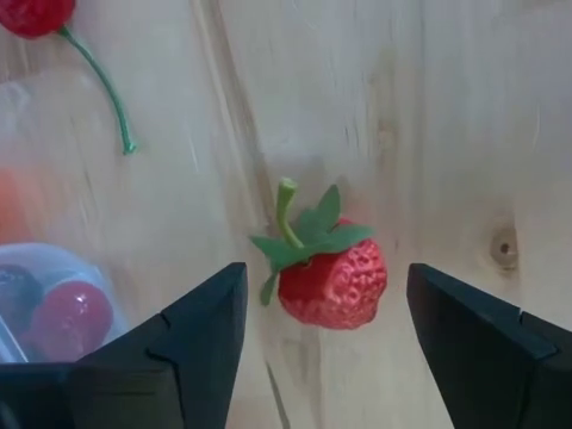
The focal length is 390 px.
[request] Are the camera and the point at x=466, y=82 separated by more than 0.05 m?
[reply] yes
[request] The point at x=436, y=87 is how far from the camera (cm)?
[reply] approx. 11.0 cm
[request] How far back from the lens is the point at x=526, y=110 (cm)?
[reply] approx. 10.6 cm
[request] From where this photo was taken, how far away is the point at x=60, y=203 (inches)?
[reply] approx. 5.5 in
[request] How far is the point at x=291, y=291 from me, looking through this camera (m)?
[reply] approx. 0.116 m
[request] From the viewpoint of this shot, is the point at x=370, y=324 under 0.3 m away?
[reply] yes
